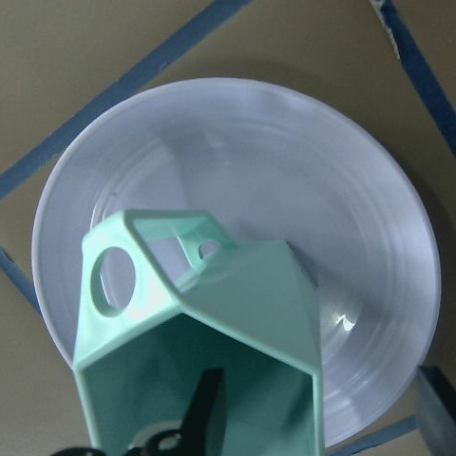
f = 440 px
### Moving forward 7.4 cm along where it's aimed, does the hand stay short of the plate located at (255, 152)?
No.

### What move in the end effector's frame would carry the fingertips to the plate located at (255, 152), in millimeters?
27 to the left, then 88 up, then 58 forward

